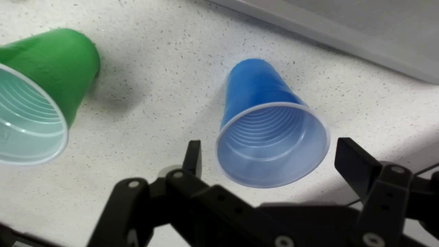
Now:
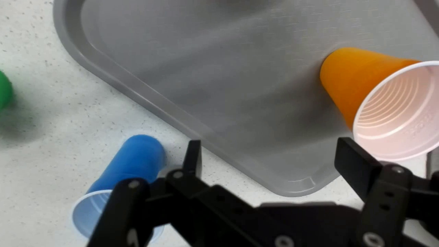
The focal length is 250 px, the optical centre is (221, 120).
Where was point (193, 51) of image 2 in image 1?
out of view
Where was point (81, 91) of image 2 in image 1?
[166, 26]
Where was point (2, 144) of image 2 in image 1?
[109, 119]
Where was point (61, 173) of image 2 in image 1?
[172, 135]
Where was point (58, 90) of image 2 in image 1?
[142, 35]
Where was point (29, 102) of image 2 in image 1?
[118, 61]
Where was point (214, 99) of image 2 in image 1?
out of view
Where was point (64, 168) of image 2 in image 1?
[173, 128]
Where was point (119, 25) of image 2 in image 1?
out of view
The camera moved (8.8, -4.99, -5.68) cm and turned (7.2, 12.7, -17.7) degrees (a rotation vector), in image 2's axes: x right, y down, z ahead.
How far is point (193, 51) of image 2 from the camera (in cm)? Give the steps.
Same point in image 1: out of view, so can't triangulate
Depth ~ 28.8 cm
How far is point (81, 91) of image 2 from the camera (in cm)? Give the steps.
Same point in image 1: (166, 26)
Lens distortion: small
Without the rotation = (166, 26) rotated by (-7.2, -12.7, 17.7) degrees = (137, 35)
Disparity in x = 137 - 81 = 56 px
Pixels from centre = 137 - 221 = -84 px
Depth = (focal length * move right - pixels from centre * move ahead) / disparity = (250 * 8.8 - (-84) * (-5.68)) / 56 = (2200 - 477.12) / 56 = 1722.88 / 56 = 30.8 cm
